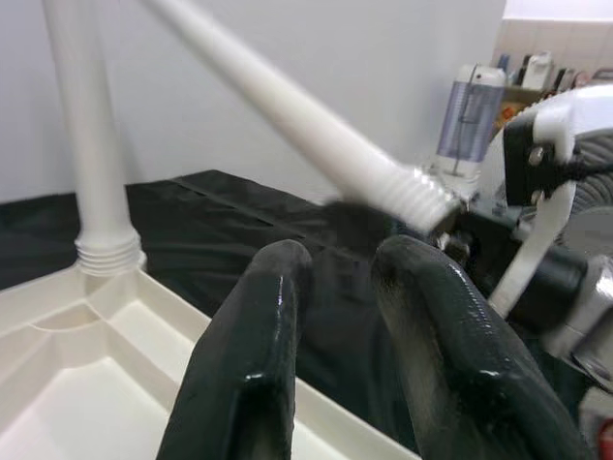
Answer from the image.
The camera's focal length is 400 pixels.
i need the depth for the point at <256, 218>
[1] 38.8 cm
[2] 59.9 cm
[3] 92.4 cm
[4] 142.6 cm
2
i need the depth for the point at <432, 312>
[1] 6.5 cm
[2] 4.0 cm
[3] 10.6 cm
1
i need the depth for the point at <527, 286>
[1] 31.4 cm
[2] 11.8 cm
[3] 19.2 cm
3
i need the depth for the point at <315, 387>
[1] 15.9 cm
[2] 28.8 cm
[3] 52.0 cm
2
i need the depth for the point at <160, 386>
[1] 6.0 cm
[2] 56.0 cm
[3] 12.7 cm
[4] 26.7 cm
4
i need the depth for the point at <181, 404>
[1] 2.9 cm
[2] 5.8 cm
2
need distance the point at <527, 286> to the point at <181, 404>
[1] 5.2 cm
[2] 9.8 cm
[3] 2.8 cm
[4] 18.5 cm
4
